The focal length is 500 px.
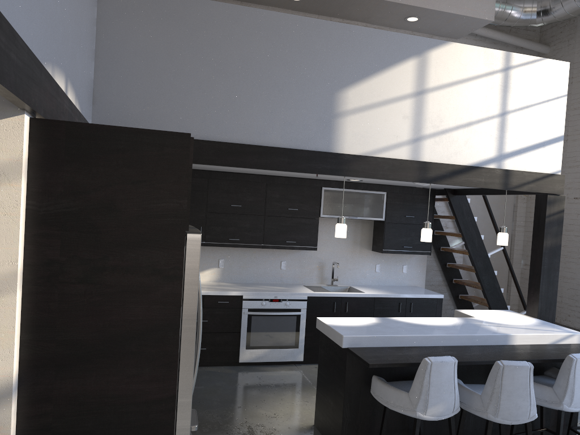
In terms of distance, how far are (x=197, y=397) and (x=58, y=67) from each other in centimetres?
350

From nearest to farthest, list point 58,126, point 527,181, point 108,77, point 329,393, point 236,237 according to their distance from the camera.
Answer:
point 58,126
point 108,77
point 329,393
point 527,181
point 236,237

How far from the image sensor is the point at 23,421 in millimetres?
1984

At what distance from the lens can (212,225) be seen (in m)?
6.05

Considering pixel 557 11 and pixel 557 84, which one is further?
pixel 557 11

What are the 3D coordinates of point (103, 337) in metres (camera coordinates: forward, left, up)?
(2.05, 0.76, -0.46)

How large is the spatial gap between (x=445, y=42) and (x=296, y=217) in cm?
271

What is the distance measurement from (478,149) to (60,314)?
3944 millimetres

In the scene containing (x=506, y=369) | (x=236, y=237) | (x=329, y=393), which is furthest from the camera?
(x=236, y=237)

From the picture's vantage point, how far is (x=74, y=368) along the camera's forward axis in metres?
2.02

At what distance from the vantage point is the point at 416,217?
6.79 metres

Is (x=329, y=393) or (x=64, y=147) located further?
(x=329, y=393)

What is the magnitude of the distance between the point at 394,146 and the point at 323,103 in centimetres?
75

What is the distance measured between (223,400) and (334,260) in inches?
104

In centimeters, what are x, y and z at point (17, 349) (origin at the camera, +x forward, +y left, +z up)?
(194, 105, -48)

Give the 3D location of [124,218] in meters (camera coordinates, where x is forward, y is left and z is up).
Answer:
(2.05, 0.68, 0.03)

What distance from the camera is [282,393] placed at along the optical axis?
5.14 meters

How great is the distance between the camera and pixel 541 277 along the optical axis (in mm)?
4957

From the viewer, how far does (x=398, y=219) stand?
22.0 ft

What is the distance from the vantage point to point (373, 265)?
7019mm

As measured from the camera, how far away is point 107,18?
3.77 meters

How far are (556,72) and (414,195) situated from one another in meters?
2.35

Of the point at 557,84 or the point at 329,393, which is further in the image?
the point at 557,84
